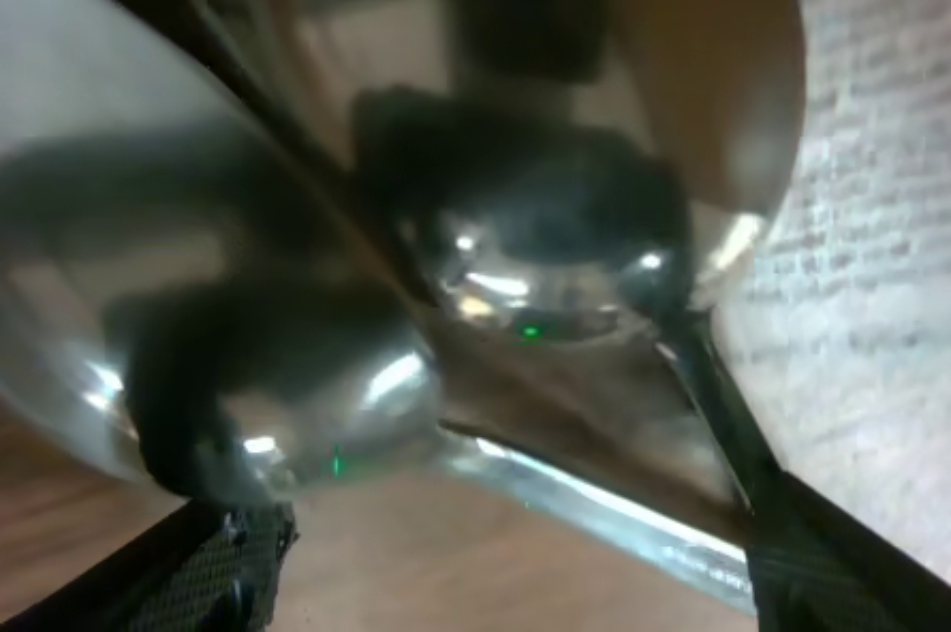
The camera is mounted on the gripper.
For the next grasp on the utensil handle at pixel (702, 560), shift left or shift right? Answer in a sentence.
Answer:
With the gripper as reference, the utensil handle at pixel (702, 560) sits to the right.
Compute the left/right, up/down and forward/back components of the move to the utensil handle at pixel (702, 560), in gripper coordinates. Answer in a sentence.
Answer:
Using the gripper's own axes, the move from the fingertips to the utensil handle at pixel (702, 560) is 3.4 centimetres right, 2.8 centimetres down and 1.4 centimetres forward.
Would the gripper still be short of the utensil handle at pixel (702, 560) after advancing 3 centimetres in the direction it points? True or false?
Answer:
false
